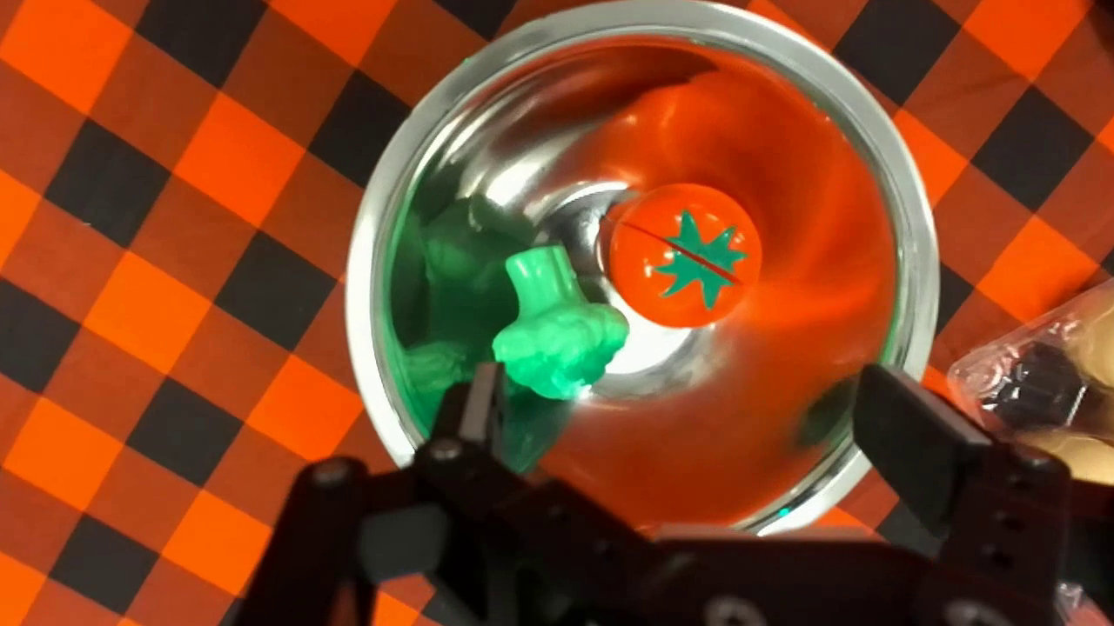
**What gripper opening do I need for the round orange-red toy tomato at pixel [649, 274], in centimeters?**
6

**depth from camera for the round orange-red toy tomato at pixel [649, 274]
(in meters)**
0.24

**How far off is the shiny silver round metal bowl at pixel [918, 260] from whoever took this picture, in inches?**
8

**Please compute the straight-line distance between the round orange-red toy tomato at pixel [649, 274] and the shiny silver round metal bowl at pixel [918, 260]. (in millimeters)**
87

